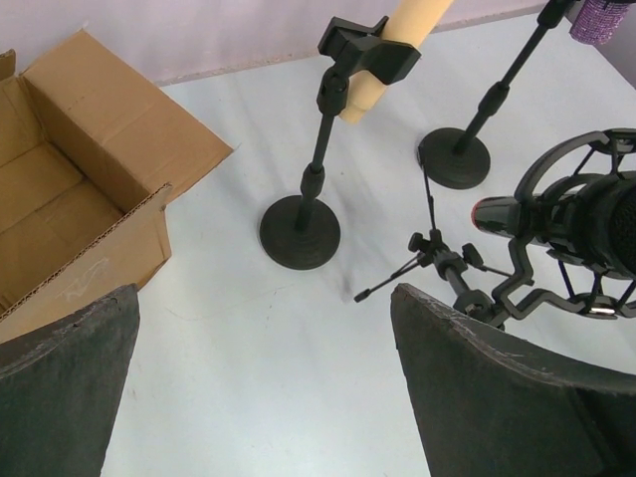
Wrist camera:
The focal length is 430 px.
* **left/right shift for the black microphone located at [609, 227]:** Right: 15.3 centimeters
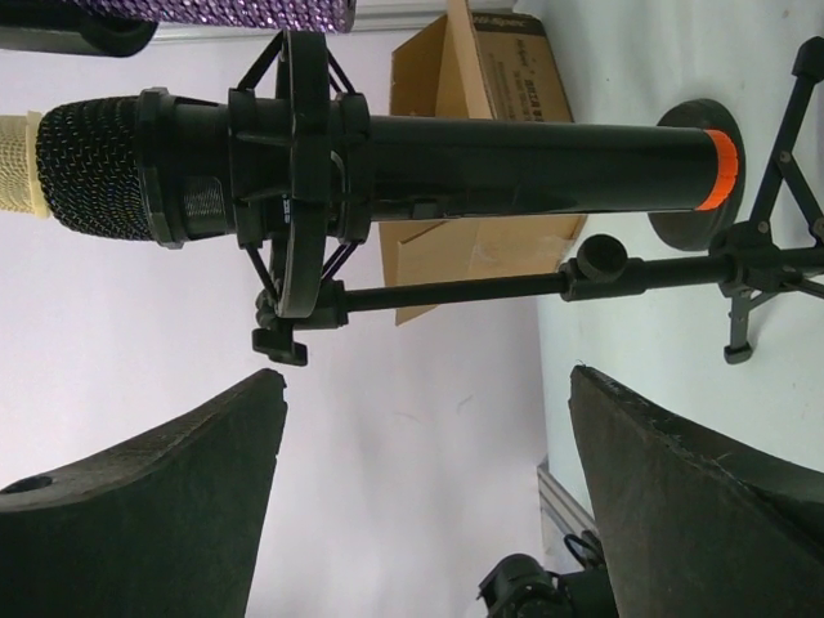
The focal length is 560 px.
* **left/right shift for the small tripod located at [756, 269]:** Right: 16.0 centimeters
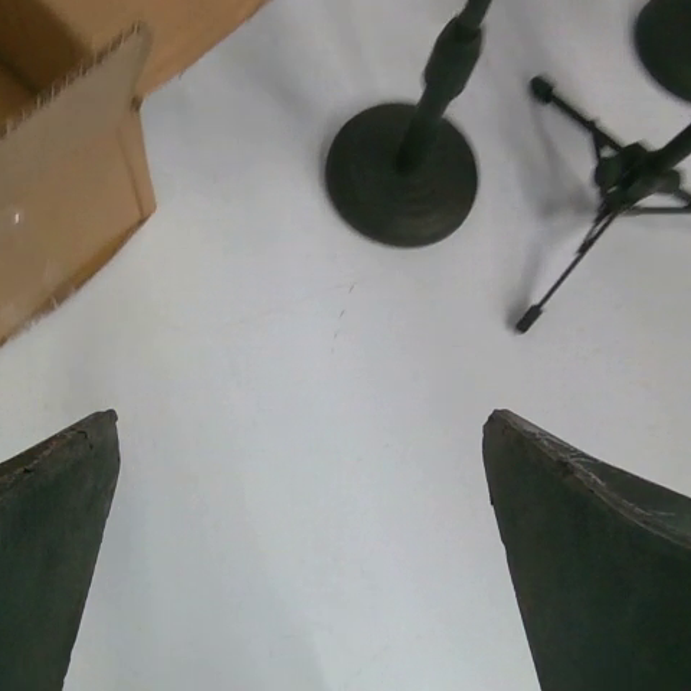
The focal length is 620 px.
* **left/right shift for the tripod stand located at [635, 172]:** Right: 21.2 centimeters
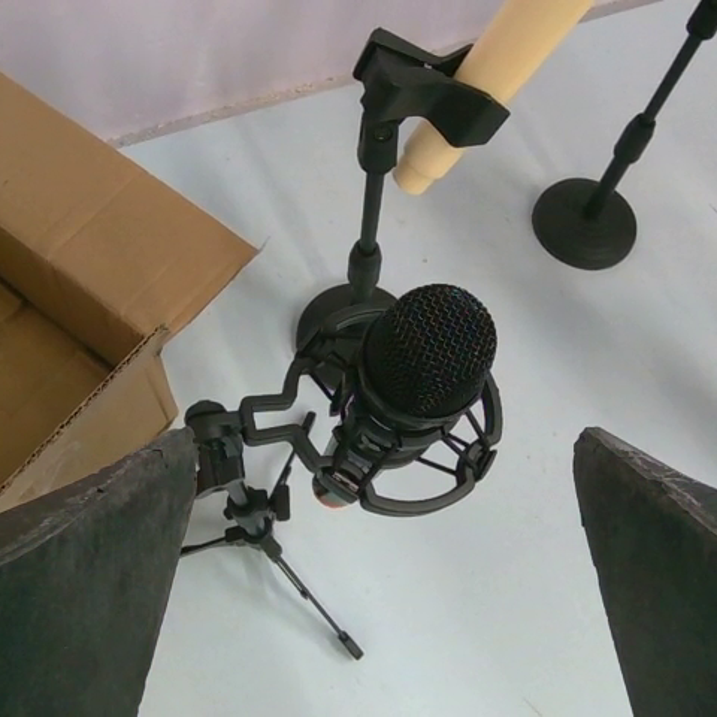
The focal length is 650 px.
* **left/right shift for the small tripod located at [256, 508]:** Left: 10.0 centimeters
